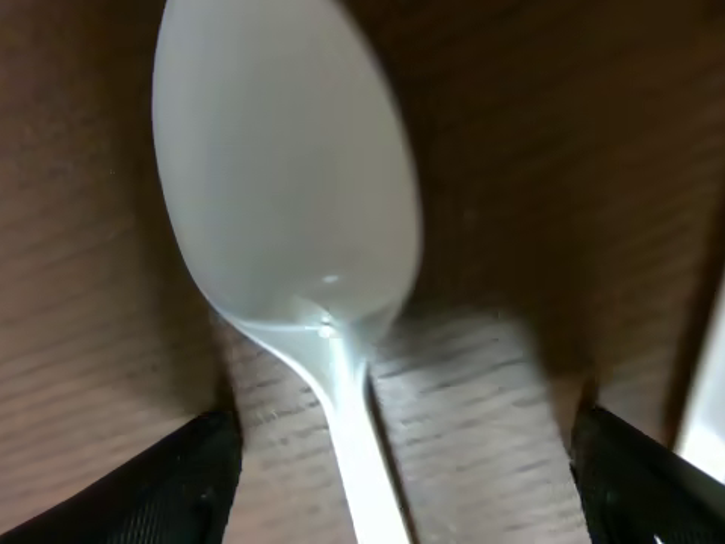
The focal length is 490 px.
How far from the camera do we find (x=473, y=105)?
2.82 inches

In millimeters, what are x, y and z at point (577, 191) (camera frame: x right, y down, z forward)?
(34, -13, 76)

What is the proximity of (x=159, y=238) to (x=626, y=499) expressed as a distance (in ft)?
0.28

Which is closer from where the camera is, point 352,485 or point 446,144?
point 446,144

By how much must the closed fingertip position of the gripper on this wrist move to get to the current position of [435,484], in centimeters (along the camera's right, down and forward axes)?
(0.9, 1.1, 0.9)

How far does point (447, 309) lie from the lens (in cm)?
8.6

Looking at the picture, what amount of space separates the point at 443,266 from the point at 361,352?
2.2cm

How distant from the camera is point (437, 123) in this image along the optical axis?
73 mm

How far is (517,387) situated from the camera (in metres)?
0.09

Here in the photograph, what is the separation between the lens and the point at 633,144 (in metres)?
0.07

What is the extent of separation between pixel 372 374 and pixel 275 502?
41 mm

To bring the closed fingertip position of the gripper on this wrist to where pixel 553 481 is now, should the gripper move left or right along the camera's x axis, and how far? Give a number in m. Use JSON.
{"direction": "right", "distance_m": 0.034}

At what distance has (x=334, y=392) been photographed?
0.10m

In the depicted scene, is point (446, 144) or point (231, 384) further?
point (231, 384)

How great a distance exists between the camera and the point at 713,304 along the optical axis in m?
0.08

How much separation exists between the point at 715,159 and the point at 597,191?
0.060 ft

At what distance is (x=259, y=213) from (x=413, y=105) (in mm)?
30

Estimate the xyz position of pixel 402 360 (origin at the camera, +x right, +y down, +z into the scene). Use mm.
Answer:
(8, 16, 91)

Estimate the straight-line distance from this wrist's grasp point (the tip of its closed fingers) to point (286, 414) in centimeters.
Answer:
2.3

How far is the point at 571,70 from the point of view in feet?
0.23

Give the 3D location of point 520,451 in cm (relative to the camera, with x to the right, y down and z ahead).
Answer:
(3.2, 3.7, 9.8)

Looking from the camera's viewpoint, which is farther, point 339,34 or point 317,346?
point 317,346

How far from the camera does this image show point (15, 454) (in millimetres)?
107
